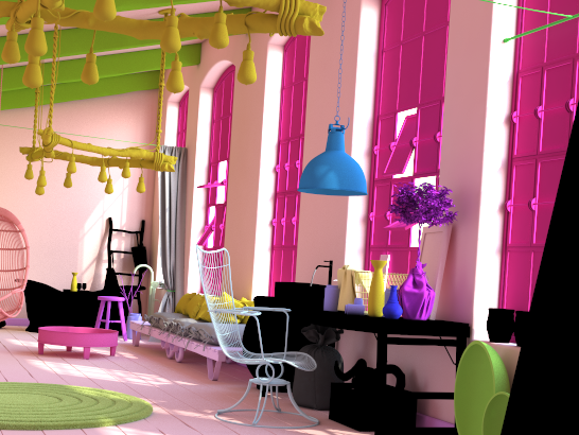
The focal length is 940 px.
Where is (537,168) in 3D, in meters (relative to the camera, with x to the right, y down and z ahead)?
(1.60, -0.31, 6.17)

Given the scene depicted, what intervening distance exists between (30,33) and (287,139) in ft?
20.1

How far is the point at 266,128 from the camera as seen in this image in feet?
34.4

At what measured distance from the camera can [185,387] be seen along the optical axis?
8211 mm

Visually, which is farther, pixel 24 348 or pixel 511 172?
pixel 24 348

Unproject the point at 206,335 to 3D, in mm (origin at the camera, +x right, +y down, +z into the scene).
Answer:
(-820, 1164, 9179)

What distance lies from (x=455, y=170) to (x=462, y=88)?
1.87 ft

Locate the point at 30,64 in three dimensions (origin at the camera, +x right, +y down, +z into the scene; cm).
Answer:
(-132, -78, 480)

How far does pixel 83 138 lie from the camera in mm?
14542

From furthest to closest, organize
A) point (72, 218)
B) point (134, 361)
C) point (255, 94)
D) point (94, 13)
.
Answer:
1. point (72, 218)
2. point (255, 94)
3. point (134, 361)
4. point (94, 13)

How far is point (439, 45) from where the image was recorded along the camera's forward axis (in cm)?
749

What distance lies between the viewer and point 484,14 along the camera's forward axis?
6533mm

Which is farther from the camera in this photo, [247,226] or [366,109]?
[247,226]

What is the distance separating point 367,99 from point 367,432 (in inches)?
124

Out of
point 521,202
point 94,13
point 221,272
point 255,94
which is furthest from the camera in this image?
point 221,272

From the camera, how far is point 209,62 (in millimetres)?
12586

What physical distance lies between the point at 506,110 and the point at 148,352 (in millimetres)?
6146

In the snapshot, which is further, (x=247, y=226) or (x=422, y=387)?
(x=247, y=226)

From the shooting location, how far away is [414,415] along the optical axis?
21.9 feet

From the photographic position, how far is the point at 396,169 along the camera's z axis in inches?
307

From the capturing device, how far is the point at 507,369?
19.4 ft

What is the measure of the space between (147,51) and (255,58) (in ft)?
7.92

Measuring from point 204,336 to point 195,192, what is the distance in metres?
3.87
